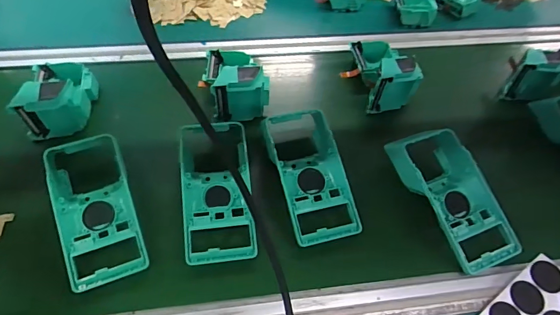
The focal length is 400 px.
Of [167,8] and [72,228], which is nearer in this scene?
[72,228]

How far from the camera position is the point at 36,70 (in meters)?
0.583

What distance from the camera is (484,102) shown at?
0.661 metres

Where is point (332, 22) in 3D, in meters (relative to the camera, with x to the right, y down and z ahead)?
(0.100, -0.258, 0.765)

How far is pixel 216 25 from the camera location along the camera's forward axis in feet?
2.373

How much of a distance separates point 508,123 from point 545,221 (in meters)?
0.165

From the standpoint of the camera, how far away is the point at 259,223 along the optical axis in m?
0.488

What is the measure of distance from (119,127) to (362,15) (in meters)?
0.488

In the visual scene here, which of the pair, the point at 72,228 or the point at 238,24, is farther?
the point at 238,24

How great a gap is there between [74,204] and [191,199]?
136 mm

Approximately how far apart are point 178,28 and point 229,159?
1.036 feet

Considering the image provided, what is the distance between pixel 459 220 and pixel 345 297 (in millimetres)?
170

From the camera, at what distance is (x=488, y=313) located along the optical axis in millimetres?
413

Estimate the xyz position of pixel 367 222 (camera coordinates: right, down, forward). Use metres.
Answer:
(0.136, 0.101, 0.626)

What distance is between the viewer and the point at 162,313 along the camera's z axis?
0.424 meters

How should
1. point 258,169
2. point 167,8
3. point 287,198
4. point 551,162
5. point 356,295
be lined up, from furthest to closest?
point 167,8, point 551,162, point 258,169, point 287,198, point 356,295

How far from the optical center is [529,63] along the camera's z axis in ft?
1.982

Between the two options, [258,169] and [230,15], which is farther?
[230,15]

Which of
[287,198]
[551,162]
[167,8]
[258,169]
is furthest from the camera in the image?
[167,8]

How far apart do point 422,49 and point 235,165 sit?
16.11 inches

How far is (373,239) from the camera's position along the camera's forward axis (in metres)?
0.615

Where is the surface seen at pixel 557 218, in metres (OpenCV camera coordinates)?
(0.427, 0.095, 0.620)

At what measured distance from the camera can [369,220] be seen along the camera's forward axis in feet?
2.047
